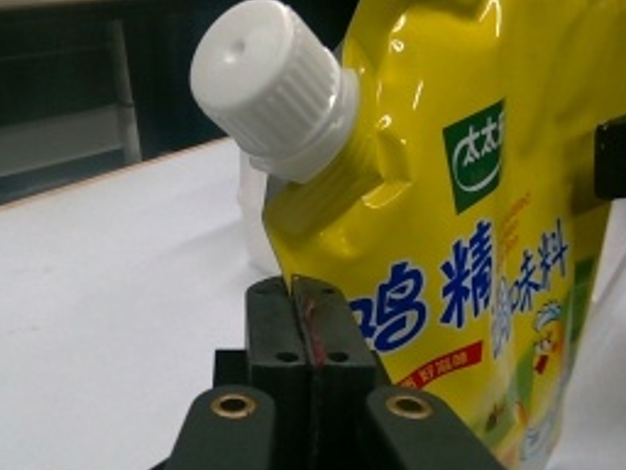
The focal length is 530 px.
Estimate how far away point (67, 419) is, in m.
0.27
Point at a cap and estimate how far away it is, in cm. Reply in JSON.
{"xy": [275, 89], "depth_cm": 8.9}
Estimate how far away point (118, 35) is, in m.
1.62
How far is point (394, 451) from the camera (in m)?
0.06
